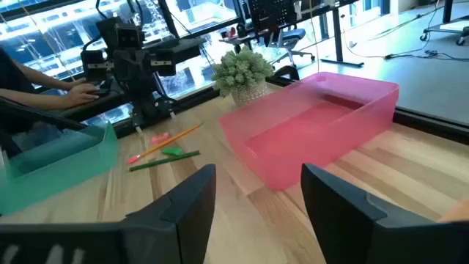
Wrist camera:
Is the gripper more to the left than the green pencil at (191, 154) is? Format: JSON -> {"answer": false}
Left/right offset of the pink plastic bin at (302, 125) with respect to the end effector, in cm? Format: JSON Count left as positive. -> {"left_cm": -11.3}
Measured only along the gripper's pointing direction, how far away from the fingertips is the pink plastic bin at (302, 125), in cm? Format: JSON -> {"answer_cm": 34.9}
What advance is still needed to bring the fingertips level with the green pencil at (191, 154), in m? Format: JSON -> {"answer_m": 0.348}
